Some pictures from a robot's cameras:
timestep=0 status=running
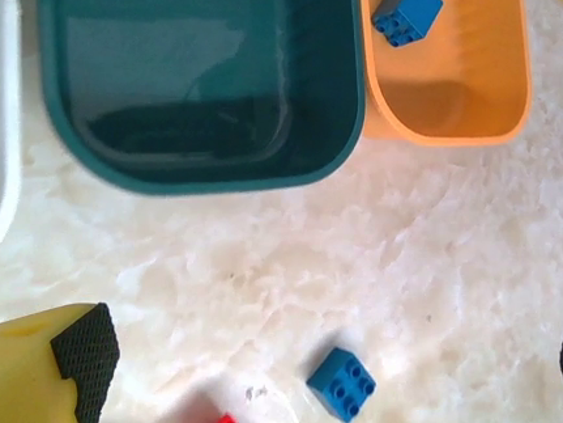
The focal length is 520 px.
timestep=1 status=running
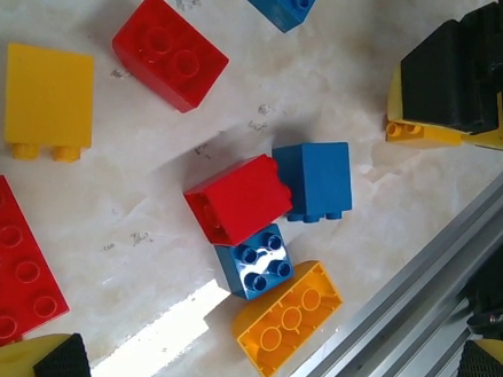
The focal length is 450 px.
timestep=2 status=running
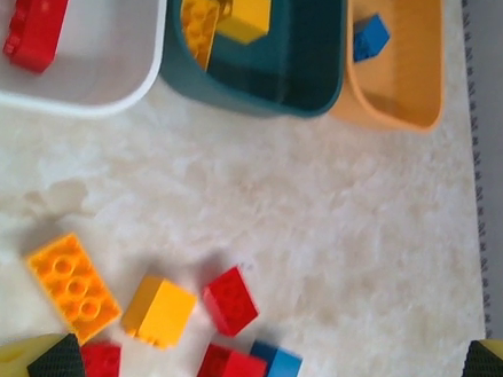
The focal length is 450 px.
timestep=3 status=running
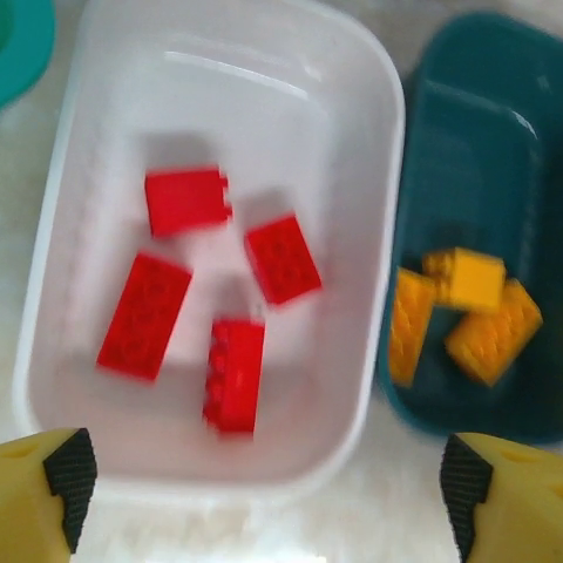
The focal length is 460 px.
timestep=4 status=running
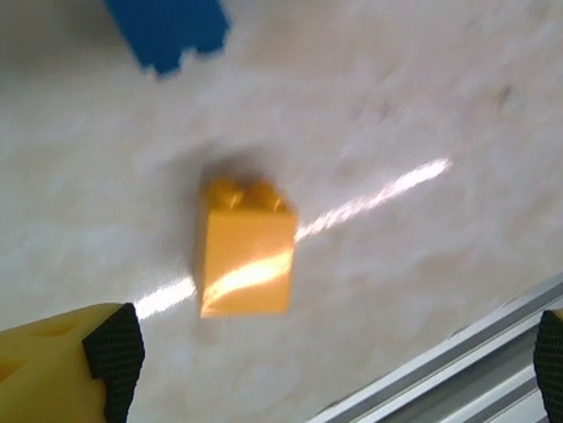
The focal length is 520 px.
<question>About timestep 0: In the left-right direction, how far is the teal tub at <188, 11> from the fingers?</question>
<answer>Left: 0.090 meters</answer>
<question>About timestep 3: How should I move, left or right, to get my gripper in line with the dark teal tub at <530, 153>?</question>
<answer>Right</answer>
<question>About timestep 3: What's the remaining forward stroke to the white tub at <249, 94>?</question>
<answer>Approximately 0.233 meters</answer>
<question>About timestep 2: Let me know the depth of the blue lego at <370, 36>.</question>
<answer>Approximately 0.473 meters</answer>
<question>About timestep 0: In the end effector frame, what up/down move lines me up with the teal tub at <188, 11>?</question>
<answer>Up: 0.009 meters</answer>
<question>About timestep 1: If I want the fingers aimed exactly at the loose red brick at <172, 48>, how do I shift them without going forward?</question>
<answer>Left: 0.048 meters / up: 0.041 meters</answer>
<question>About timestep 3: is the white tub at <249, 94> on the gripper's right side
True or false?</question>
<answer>False</answer>
